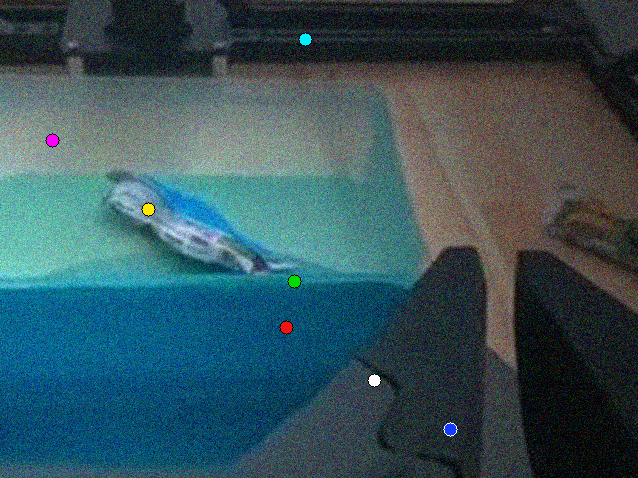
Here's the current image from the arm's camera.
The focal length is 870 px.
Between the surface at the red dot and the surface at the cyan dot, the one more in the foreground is the surface at the red dot.
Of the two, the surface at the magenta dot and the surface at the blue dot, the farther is the surface at the magenta dot.
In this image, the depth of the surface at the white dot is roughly 0.073 metres.
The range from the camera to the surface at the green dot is 0.405 metres.
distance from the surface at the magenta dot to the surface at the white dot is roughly 0.526 metres
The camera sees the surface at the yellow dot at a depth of 0.514 metres.
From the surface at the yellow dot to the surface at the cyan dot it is 0.255 metres.
